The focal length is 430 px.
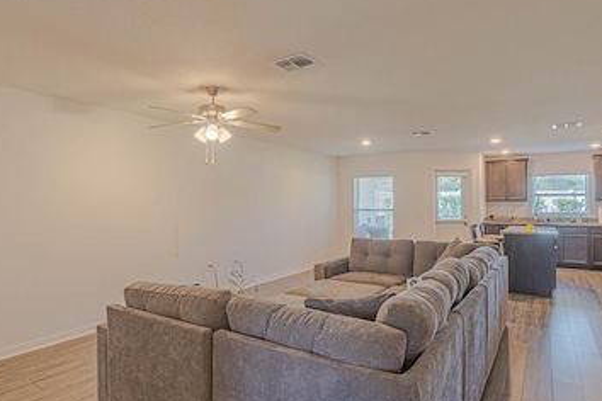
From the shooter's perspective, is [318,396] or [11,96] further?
[11,96]

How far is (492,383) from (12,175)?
426 cm

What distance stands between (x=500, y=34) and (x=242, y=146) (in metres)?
4.21

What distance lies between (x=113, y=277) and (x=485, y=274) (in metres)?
3.65

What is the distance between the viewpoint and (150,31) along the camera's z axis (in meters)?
2.54

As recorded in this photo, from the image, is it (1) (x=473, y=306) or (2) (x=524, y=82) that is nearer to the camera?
(1) (x=473, y=306)

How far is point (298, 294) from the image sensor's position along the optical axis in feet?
14.1

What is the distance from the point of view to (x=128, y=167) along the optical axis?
470cm

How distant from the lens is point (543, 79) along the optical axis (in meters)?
3.59

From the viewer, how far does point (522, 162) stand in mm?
8542

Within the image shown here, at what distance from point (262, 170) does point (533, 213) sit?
5.51 metres

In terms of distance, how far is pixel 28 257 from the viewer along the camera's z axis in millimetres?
3803

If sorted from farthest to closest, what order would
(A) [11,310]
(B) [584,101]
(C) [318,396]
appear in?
1. (B) [584,101]
2. (A) [11,310]
3. (C) [318,396]

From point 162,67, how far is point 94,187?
1830mm

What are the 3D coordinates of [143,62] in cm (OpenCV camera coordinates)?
(-114, -99, 304)

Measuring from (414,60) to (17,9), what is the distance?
2484mm

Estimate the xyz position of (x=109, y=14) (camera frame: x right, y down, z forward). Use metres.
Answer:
(-1.06, -1.02, 2.32)

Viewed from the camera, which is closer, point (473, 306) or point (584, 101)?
point (473, 306)

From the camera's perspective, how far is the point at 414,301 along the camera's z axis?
1878mm

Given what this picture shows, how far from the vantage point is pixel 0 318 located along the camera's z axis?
141 inches

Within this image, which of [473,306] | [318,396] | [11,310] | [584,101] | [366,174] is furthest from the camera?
[366,174]

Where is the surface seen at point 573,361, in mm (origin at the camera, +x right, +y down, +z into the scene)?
(2230, 1319, 3597)

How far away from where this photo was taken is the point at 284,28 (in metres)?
2.53
